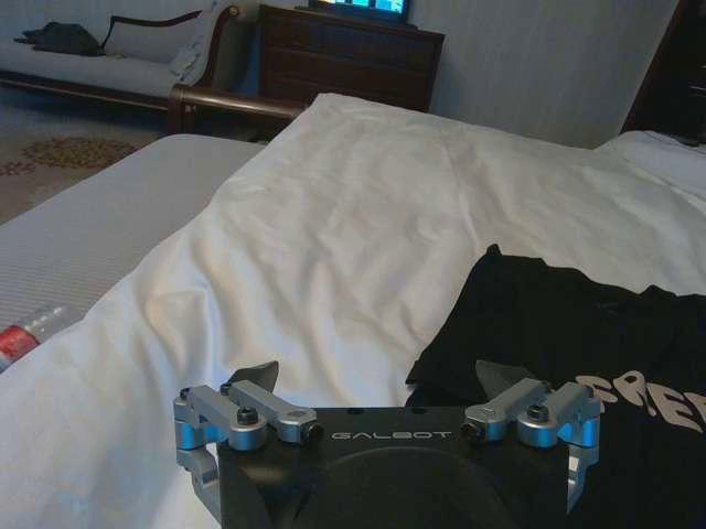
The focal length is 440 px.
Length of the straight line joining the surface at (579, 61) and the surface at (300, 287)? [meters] Somewhere around 3.441m.
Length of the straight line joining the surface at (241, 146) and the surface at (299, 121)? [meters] Somewhere around 0.358m.
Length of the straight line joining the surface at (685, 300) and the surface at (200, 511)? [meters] Somewhere around 0.607m.
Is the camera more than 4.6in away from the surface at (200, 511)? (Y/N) Y.
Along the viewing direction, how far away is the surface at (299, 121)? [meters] Depth: 1.192m.
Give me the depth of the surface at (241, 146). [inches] The depth is 57.6in.
